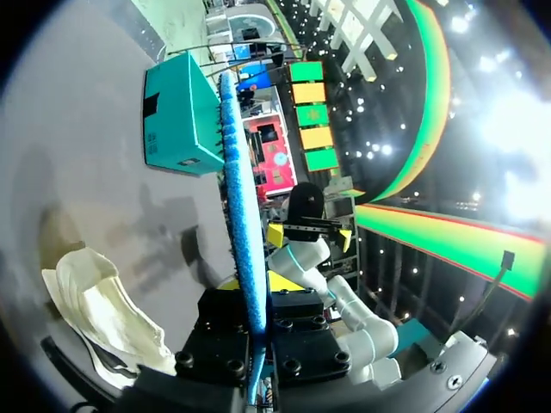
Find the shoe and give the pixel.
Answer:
[99, 314]

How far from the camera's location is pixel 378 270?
17.246ft

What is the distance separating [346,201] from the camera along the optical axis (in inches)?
94.85

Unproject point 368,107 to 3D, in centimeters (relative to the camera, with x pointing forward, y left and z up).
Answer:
(456.4, -317.5, 315.9)

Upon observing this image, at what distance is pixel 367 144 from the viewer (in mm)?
5165

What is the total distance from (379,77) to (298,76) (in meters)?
3.162

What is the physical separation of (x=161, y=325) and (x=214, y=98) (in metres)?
0.744

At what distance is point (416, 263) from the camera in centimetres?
360.3

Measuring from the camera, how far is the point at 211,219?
2.494ft

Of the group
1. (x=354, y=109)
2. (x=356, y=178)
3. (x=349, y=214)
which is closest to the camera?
(x=349, y=214)

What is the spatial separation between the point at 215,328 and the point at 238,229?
0.047 m

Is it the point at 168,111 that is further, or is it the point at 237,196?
the point at 168,111

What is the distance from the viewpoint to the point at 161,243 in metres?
0.368

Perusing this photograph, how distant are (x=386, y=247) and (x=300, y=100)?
6.071 meters

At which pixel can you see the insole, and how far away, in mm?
[242,188], 65 mm

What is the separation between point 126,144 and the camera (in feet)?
0.902

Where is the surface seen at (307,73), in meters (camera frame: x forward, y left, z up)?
(5.633, -1.494, 5.172)

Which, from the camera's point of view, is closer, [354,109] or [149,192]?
[149,192]

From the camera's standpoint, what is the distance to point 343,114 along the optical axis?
5.910 m
